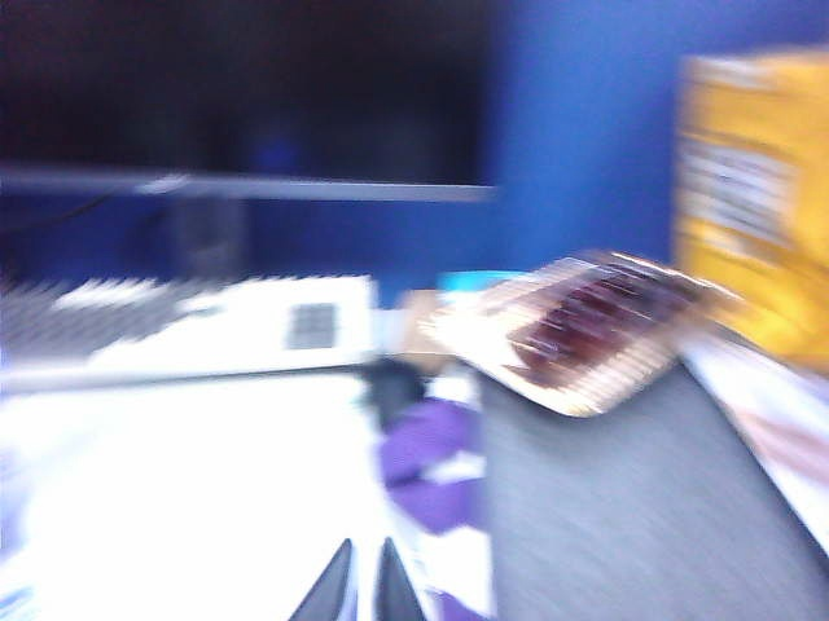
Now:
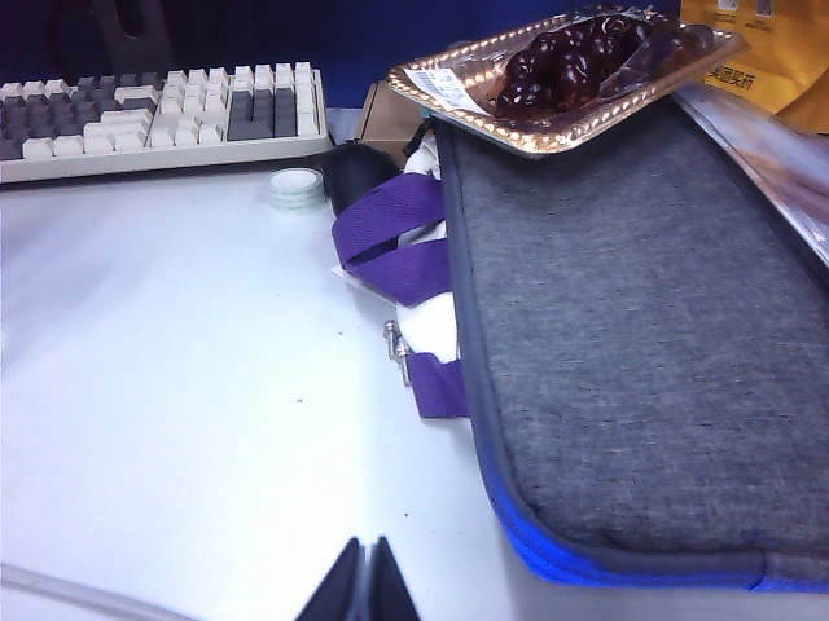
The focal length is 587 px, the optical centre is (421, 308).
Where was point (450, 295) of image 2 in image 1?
[478, 536]
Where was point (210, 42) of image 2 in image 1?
[274, 254]
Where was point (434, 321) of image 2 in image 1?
[467, 560]
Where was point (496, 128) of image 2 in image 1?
[532, 384]
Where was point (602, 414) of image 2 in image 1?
out of view
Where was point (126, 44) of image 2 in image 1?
[203, 256]
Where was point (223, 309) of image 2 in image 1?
[271, 527]
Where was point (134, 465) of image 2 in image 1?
out of view
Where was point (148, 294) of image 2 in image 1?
[204, 506]
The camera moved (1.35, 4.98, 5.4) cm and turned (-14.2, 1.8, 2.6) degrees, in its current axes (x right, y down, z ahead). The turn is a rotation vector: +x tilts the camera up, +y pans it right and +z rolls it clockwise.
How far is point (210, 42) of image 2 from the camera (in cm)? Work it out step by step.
Match in image 1: (274, 254)
Lens distortion: small
Corrected for the turn = (274, 254) rotated by (14.2, -1.8, -2.6) degrees = (240, 107)
Parallax in y = 107 - 42 = 65 px
Pixels from centre = 107 - 308 = -201 px
Depth = (focal length × move down - pixels from centre × move ahead) / parallax = (587 × 4.98 - (-201) × 5.4) / 65 = (2923.26 - (-1085.4)) / 65 = 4008.66 / 65 = 61.7 cm
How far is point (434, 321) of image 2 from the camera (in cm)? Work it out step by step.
Match in image 1: (467, 560)
Lens distortion: small
Corrected for the turn = (467, 560) rotated by (14.2, -1.8, -2.6) degrees = (453, 399)
Parallax in y = 399 - 321 = 78 px
Pixels from centre = 399 - 308 = 91 px
Depth = (focal length × move down - pixels from centre × move ahead) / parallax = (587 × 4.98 - 91 × 5.4) / 78 = (2923.26 - 491.4) / 78 = 2431.86 / 78 = 31.2 cm
